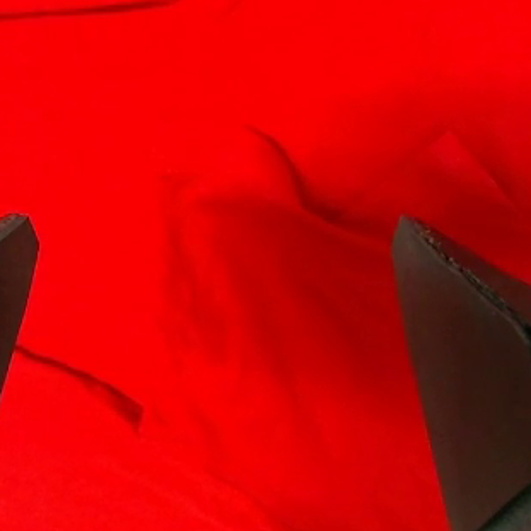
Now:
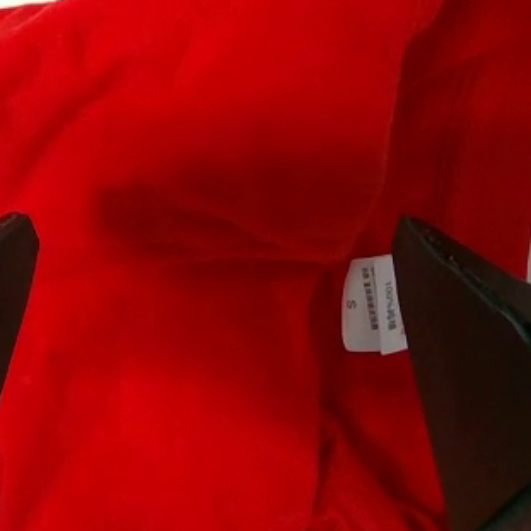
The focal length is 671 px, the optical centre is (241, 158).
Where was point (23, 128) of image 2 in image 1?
hidden
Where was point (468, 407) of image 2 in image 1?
on the gripper
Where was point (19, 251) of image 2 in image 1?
on the gripper
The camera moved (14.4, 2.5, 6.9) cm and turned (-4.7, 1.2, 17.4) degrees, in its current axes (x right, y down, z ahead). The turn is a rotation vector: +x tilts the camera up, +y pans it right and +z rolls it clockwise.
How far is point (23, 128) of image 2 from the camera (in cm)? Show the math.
In image 1: hidden, so can't triangulate
Depth by eye ≈ 17.2 cm
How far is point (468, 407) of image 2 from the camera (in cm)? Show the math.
In image 1: it moves with the camera, so can't triangulate
Depth by eye ≈ 10.3 cm
